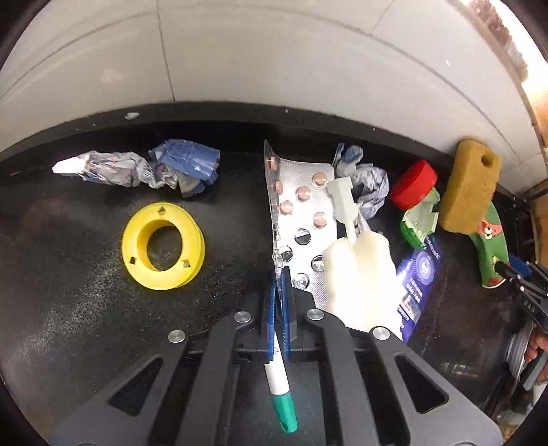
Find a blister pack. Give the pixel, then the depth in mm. (x=301, y=219), 134 mm
